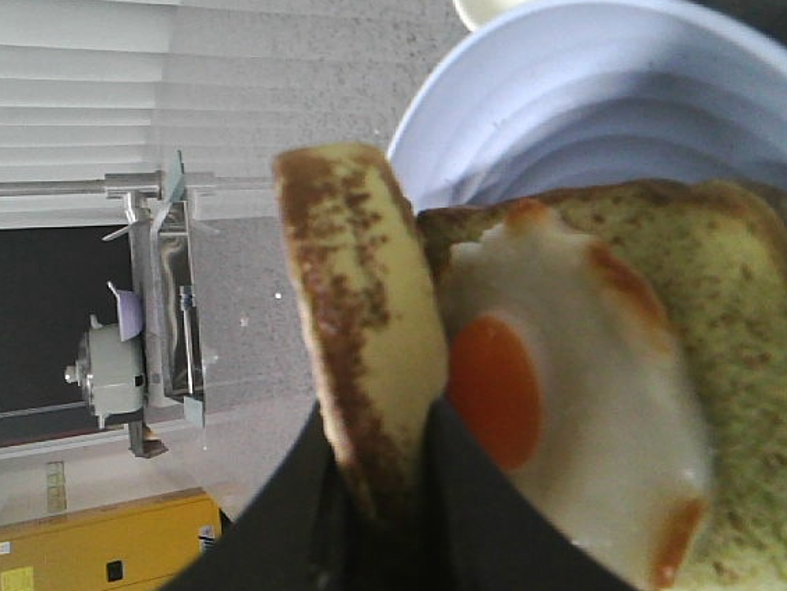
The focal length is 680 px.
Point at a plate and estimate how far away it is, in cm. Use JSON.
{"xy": [585, 87], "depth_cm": 17.7}
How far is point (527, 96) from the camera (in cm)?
19.1
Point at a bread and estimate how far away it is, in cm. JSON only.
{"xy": [360, 271], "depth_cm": 9.4}
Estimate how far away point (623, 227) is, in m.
0.143
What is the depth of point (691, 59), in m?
0.145
